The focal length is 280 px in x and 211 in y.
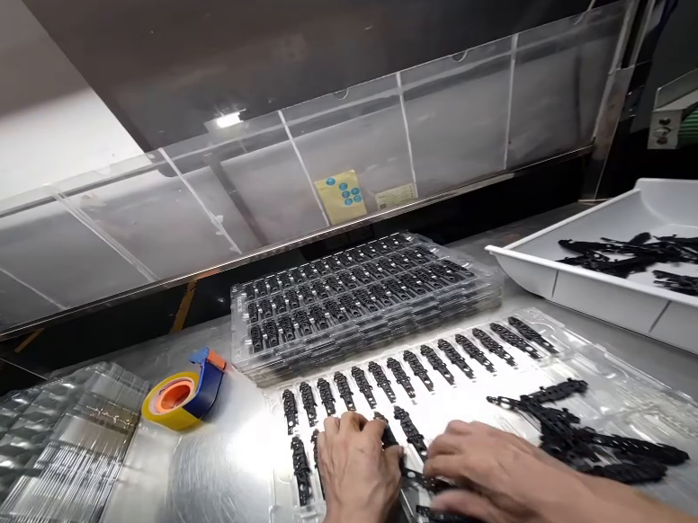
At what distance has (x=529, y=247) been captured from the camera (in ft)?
1.935

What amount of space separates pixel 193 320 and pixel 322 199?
1.863 metres

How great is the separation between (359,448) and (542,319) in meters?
0.381

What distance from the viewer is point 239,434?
38.5 cm

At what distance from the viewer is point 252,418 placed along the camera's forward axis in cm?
40.6

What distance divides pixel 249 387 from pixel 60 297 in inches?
20.67

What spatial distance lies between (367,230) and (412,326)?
0.629 m

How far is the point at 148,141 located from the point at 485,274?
0.666 m

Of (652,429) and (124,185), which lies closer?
(652,429)

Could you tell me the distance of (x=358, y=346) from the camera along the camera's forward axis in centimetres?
50.0

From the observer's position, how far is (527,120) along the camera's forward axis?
2.178 ft

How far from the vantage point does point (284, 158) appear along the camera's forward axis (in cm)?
54.9

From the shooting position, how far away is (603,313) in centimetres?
45.6

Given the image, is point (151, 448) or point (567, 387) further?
point (151, 448)

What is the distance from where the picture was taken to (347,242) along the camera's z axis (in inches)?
41.09

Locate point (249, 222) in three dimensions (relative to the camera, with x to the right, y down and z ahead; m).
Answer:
(-0.214, -0.110, 0.593)

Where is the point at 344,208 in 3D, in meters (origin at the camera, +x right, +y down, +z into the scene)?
(-0.014, -0.152, 0.643)

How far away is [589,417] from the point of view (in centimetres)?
33.8

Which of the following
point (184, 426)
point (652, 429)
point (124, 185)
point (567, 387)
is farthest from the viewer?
point (124, 185)

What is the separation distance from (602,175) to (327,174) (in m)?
0.662

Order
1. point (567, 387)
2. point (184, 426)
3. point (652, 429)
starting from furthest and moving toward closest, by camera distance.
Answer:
point (184, 426), point (567, 387), point (652, 429)

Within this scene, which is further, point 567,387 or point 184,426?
point 184,426

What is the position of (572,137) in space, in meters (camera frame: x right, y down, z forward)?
(0.493, -0.365, 0.741)
